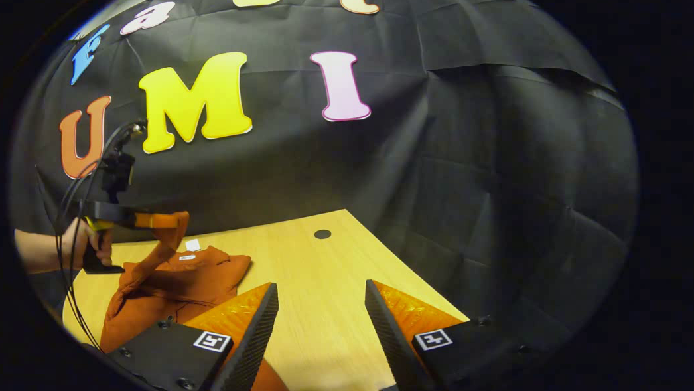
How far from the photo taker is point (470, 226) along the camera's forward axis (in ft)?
2.304

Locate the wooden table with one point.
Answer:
[321, 294]

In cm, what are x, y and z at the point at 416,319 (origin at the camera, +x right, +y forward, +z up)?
(4.0, 9.1, -7.5)

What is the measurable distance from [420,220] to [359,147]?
0.458 meters

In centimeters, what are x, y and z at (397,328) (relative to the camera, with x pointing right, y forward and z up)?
(2.8, 8.5, -7.4)

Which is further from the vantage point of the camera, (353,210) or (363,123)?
(353,210)

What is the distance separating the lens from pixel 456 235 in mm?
754

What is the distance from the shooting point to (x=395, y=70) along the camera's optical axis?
657mm

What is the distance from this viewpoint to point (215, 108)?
46.0cm

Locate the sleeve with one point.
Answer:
(152, 258)

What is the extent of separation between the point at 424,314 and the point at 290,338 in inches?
11.85

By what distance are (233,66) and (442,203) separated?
0.911 meters

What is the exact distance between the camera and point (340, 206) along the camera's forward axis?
78.1 cm

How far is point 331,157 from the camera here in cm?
68.0

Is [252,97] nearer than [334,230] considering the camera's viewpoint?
Yes

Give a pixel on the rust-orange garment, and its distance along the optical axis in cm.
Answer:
[176,285], 34.5 cm

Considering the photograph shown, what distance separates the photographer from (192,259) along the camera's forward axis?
1.535 ft

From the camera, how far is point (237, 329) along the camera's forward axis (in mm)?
74

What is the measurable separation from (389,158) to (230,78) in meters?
0.623
